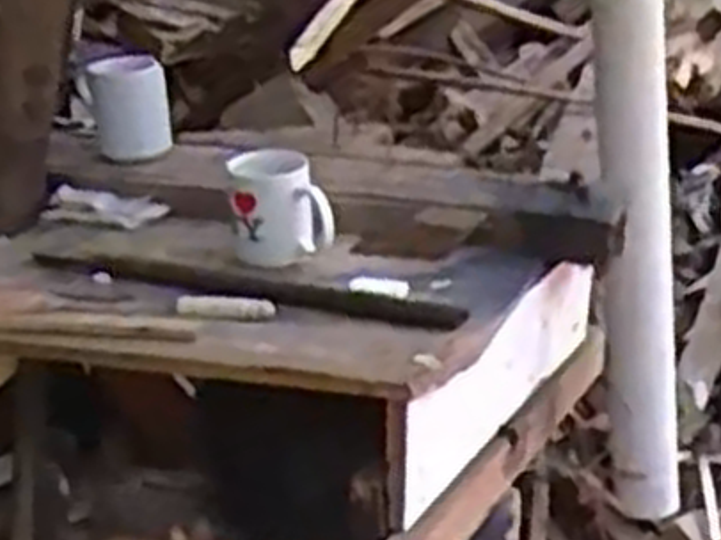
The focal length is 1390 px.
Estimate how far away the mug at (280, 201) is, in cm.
137.9
